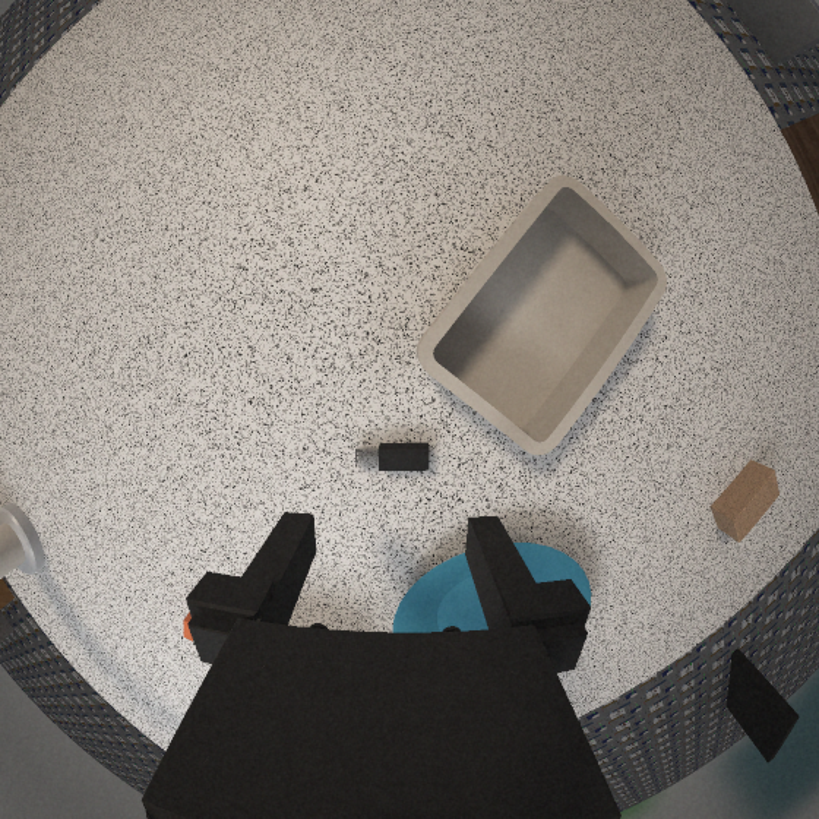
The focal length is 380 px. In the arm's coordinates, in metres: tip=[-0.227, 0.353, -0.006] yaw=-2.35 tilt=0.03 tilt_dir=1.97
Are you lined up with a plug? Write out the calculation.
Plug: at (395, 457)
Spot straight below the gripper: (395, 471)
Error right in the picture ≈ 0.001 m
Error up in the picture ≈ 0.015 m
Picture right, in the arm's axes = (cos(yaw), sin(yaw)) = (cos(-2.35), sin(-2.35)) = (-0.703, -0.711)
Picture up, in the arm's axes = (-sin(yaw), cos(yaw)) = (0.711, -0.703)
Move = error right · picture right + error up · picture up = 0.001 · (-0.703, -0.711) + 0.015 · (0.711, -0.703) = (0.010, -0.011) m
Goal = tip + move = (-0.227, 0.353) + (0.010, -0.011) = (-0.217, 0.342) m
Distance to move = √(0.010² + (-0.011)²) = 0.015 m
Lined up (within 0.02 m)? 0.015 < 0.02, so yes
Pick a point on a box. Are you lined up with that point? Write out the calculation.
Box: at (745, 500)
Spot straight below the gripper: (395, 471)
Error right in the picture ≈ 0.305 m
Error up in the picture ≈ -0.028 m
Picture right, in the arm's axes = (cos(yaw), sin(yaw)) = (cos(-2.35), sin(-2.35)) = (-0.703, -0.711)
Picture up, in the arm's axes = (-sin(yaw), cos(yaw)) = (0.711, -0.703)
Move = error right · picture right + error up · picture up = 0.305 · (-0.703, -0.711) + (-0.028) · (0.711, -0.703) = (-0.234, -0.197) m
Goal = tip + move = (-0.227, 0.353) + (-0.234, -0.197) = (-0.461, 0.156) m
Distance to move = √((-0.234)² + (-0.197)²) = 0.306 m
Lined up (within 0.02 m)? 0.306 ≥ 0.02, so no
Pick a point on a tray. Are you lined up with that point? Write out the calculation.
Tray: at (544, 316)
Spot straight below the gripper: (395, 471)
Error right in the picture ≈ 0.096 m
Error up in the picture ≈ 0.106 m
Picture right, in the arm's axes = (cos(yaw), sin(yaw)) = (cos(-2.35), sin(-2.35)) = (-0.703, -0.711)
Picture up, in the arm's axes = (-sin(yaw), cos(yaw)) = (0.711, -0.703)
Move = error right · picture right + error up · picture up = 0.096 · (-0.703, -0.711) + 0.106 · (0.711, -0.703) = (0.008, -0.143) m
Goal = tip + move = (-0.227, 0.353) + (0.008, -0.143) = (-0.219, 0.210) m
Distance to move = √(0.008² + (-0.143)²) = 0.143 m
Lined up (within 0.02 m)? 0.143 ≥ 0.02, so no
